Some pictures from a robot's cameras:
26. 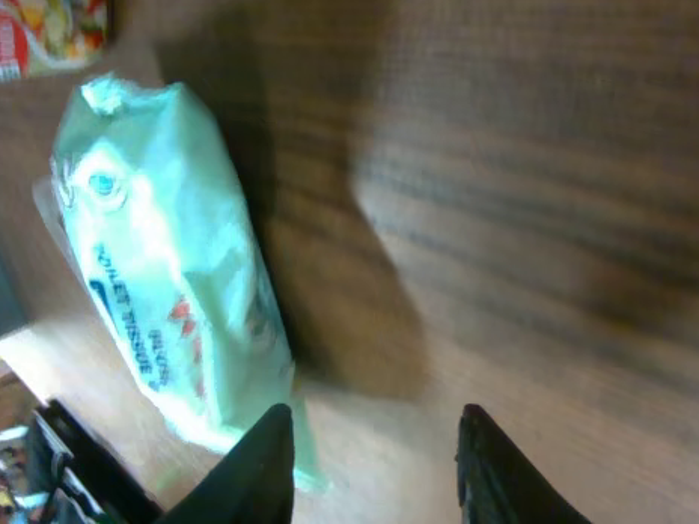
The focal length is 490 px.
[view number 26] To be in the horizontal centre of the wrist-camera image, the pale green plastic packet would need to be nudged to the right.
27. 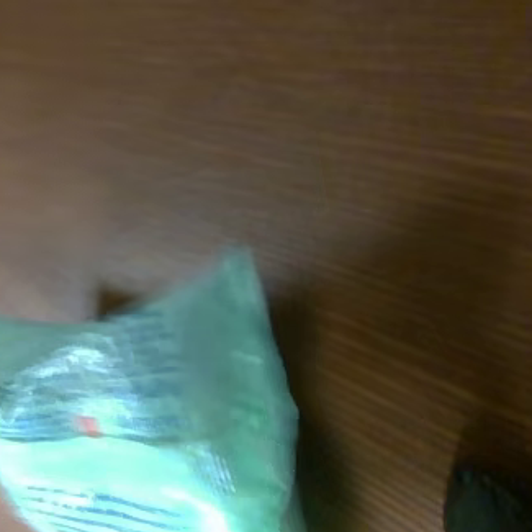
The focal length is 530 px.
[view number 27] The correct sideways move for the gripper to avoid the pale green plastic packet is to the right.
